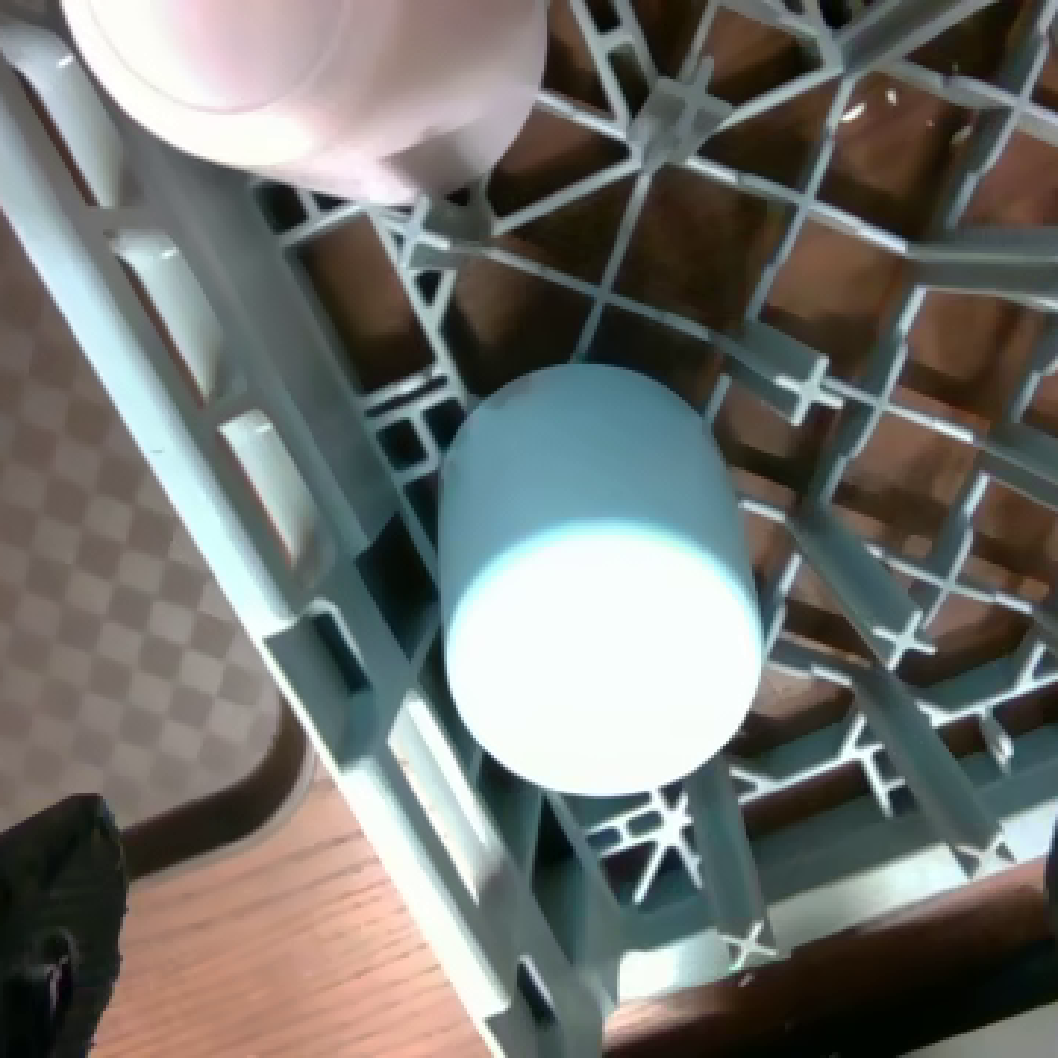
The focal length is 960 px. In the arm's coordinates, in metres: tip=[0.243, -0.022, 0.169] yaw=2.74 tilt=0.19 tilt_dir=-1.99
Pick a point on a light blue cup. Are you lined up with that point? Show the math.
Light blue cup: pixel (598, 574)
Where the gripper would land: (564, 623)
Error right in the image ~ 0.005 m
Error up in the image ~ 0.009 m
Image right, in the arm's axes = (cos(yaw), sin(yaw)) = (cos(2.74), sin(2.74)) = (-0.920, 0.391)
Image up, in the arm's axes = (-sin(yaw), cos(yaw)) = (-0.391, -0.920)
Move = error right * image right + error up * image up = 0.005 * (-0.920, 0.391) + 0.009 * (-0.391, -0.920) = (-0.008, -0.006) m
New position = tip + move = (0.243, -0.022) + (-0.008, -0.006) = (0.235, -0.028) m
Length of the move = sqrt((-0.008)**2 + (-0.006)**2) = 0.010 m
Lined up (within 0.02 m)? 0.010 < 0.02, so yes
